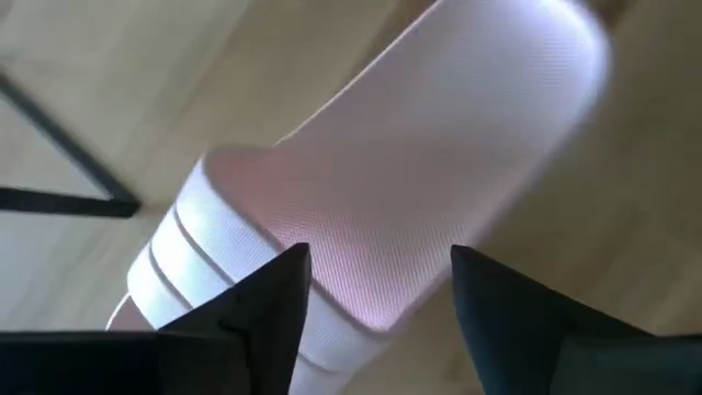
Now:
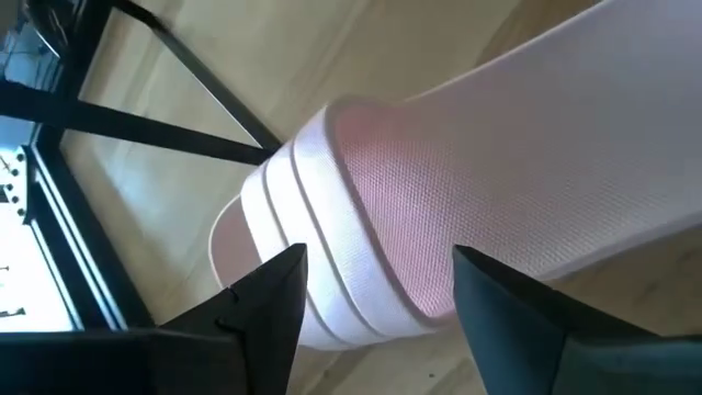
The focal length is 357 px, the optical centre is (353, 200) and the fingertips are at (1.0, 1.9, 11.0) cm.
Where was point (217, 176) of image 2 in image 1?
[49, 230]
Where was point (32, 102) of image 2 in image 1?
out of view
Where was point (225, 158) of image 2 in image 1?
[56, 212]
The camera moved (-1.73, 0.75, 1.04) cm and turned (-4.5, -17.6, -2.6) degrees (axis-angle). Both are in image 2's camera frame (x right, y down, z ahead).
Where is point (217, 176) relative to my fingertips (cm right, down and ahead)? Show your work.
In image 1: (49, 230)
Lens distortion: small, but the parallax is too slight for a reliable depth
Estimated depth ≈ 24.8 cm
Right of the camera = (x − centre x) × depth / focal length = (217 − 353) × 24.8 / 357 = -9.4 cm
Down from the camera = (y − centre y) × depth / focal length = (176 − 200) × 24.8 / 357 = -1.7 cm
From the fingertips = (right, down, depth) − fingertips = (-9.4, -1.7, 24.8) − (1.0, 1.9, 11.0) = (-10.4, -3.6, 13.8) cm
Between the fingers? no
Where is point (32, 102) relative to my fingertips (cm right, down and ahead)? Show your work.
In image 1: out of view, so can't triangulate
Estimated depth ≈ 10.4 cm
Right of the camera ≈ -9.5 cm
Down from the camera ≈ -2.9 cm
From the fingertips = (right, down, depth) − fingertips = (-9.5, -2.9, 10.4) − (1.0, 1.9, 11.0) = (-10.5, -4.8, -0.6) cm
Between the fingers? no
